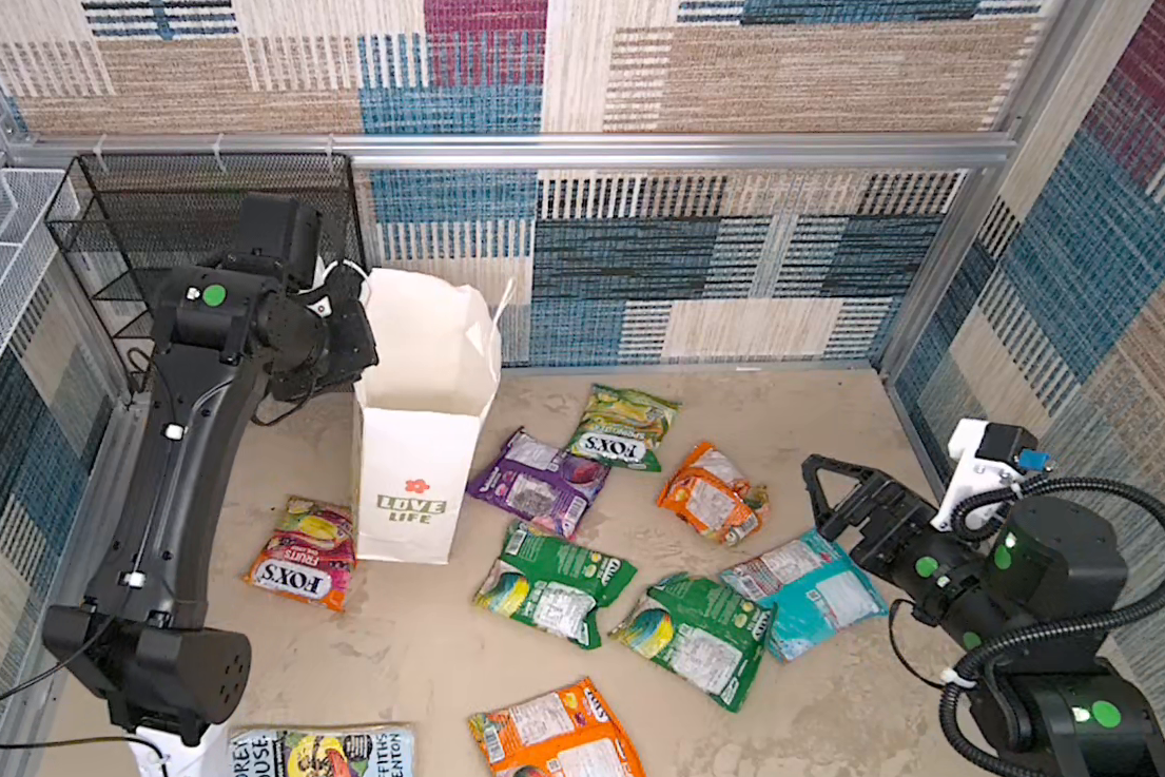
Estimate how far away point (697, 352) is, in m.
1.28
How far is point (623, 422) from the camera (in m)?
1.14
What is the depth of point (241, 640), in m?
0.56
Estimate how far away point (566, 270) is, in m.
1.15
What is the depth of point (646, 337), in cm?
125.4
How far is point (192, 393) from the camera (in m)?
0.52
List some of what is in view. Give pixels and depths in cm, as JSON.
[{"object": "yellow green Fox's candy bag", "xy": [618, 426], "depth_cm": 112.7}, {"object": "green spring tea candy bag", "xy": [546, 581], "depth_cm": 97.0}, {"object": "purple berries candy bag", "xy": [545, 484], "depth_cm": 107.2}]
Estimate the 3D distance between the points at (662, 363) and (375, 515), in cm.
61.9
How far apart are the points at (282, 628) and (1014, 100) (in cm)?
108.1
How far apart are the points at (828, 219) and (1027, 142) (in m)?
0.23
